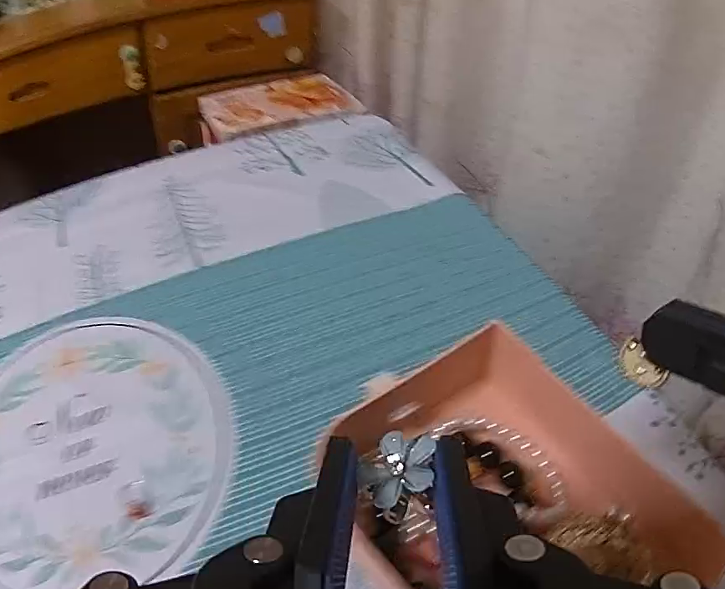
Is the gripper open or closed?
Mostly closed, around a flower-shaped piece
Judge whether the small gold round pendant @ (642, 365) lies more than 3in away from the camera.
Yes.
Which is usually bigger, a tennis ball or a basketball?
A basketball is usually much bigger than a tennis ball.
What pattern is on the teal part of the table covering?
It has thin parallel stripes running across it.
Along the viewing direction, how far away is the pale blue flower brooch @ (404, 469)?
Approx. 5.4in.
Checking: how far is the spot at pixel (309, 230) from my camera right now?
Approx. 16.2in.
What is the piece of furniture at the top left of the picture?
It is a wooden piece of furniture with drawers, like a desk or dresser.
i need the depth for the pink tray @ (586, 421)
Approx. 9.4in.
